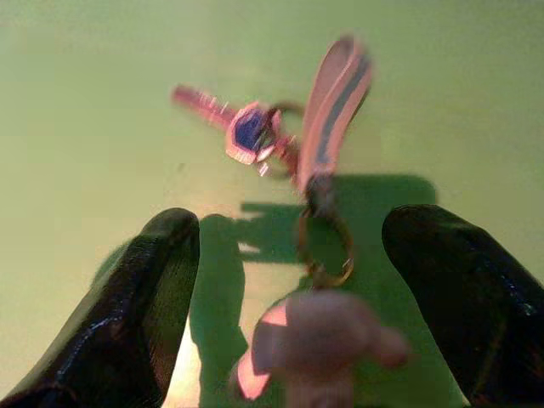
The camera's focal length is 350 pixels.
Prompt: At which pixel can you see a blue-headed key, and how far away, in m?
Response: (246, 128), 0.12 m

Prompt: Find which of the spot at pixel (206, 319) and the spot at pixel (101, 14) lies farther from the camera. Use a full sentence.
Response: Comparing how far the spot at pixel (206, 319) and the spot at pixel (101, 14) are from the camera, the farther is the spot at pixel (101, 14).

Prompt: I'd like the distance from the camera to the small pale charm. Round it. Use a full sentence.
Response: From the viewpoint of this photo, the small pale charm is 0.08 m away.

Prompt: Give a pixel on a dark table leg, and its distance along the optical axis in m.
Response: I can't tell, because I don't see any dark table leg.

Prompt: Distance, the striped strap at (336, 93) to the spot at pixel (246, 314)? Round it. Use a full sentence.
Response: Measured point to point, the striped strap at (336, 93) and the spot at pixel (246, 314) are 0.08 m apart.

